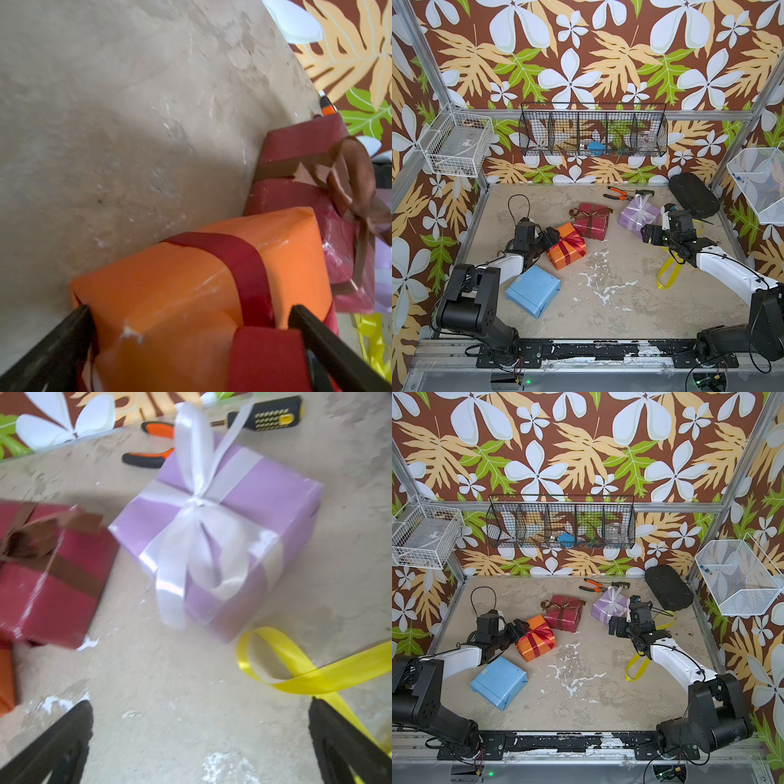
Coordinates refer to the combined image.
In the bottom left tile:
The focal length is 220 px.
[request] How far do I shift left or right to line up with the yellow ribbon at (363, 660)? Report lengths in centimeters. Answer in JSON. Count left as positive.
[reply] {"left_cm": -13.6}
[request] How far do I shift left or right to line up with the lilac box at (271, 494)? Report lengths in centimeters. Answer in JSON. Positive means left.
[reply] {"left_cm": -5.2}
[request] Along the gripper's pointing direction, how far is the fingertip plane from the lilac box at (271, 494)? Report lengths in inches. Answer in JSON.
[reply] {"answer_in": 4.5}
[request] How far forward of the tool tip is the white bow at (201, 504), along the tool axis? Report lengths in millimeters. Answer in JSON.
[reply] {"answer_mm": 119}
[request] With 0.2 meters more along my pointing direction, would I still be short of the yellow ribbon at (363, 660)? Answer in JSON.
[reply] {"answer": false}
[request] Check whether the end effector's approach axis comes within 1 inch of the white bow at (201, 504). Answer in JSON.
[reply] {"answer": false}
